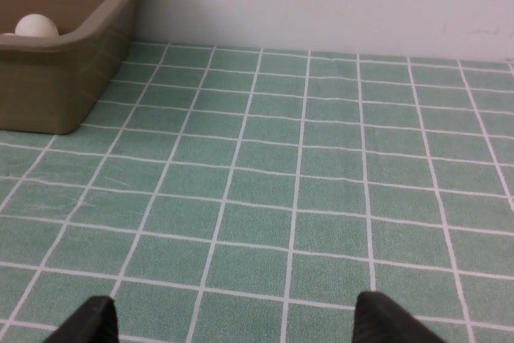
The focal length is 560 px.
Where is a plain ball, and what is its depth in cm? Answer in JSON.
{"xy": [35, 26], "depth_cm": 52.7}
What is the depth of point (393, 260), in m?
0.337
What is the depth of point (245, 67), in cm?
54.4
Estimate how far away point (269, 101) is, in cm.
49.0
